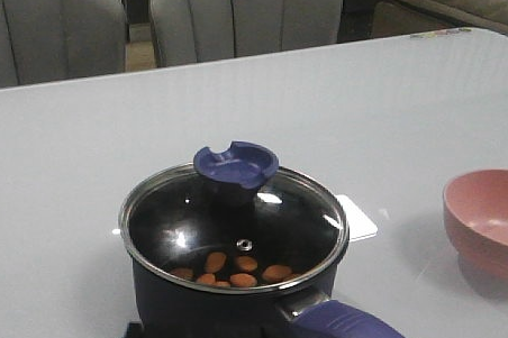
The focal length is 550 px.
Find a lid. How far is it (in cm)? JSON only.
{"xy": [227, 222], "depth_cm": 39.7}
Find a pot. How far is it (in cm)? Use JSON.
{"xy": [227, 194], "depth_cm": 38.6}
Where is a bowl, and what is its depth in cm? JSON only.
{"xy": [501, 213], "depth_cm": 52.0}
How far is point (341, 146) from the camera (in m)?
0.688
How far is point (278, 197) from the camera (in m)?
0.428
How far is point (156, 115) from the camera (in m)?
0.764
